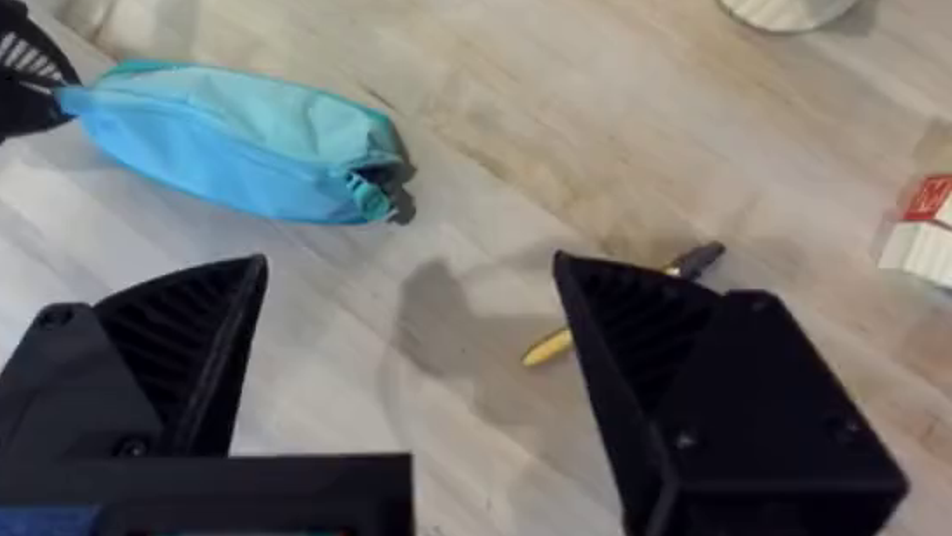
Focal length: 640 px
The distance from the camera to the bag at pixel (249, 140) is 38.0 cm.
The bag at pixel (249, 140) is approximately 8.7 cm in width.
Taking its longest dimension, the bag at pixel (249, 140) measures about 21.3 cm.
